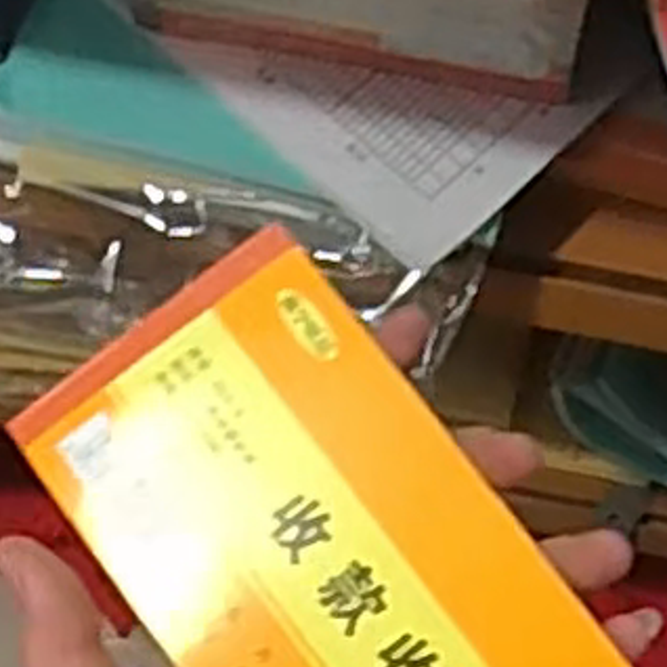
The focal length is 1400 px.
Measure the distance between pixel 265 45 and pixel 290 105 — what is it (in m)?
0.025

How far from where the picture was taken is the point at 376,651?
0.295 meters

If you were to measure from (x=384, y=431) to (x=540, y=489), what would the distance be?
59.6cm

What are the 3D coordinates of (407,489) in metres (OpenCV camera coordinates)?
(0.016, 0.034, 0.304)

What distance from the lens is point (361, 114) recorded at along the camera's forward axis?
0.563m

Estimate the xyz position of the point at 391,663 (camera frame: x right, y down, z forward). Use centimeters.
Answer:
(1.2, 7.0, 29.5)

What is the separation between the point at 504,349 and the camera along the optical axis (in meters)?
0.845

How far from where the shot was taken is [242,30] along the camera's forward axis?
1.841 feet

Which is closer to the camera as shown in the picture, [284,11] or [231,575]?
[231,575]

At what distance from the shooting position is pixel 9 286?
0.592 metres

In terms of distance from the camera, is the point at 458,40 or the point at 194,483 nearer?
the point at 194,483

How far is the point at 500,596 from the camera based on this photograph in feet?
0.974

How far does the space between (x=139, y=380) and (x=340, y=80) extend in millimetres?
279

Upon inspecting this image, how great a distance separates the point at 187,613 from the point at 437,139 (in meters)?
0.298

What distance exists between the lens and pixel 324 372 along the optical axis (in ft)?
1.024

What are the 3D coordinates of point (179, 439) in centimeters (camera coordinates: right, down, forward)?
(-3.3, 2.3, 31.2)

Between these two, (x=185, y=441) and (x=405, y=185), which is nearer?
(x=185, y=441)

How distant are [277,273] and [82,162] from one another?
28.6 centimetres

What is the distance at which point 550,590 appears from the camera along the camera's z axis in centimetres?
29.4

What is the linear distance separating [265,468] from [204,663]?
1.70 inches

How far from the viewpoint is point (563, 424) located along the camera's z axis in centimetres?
84.2
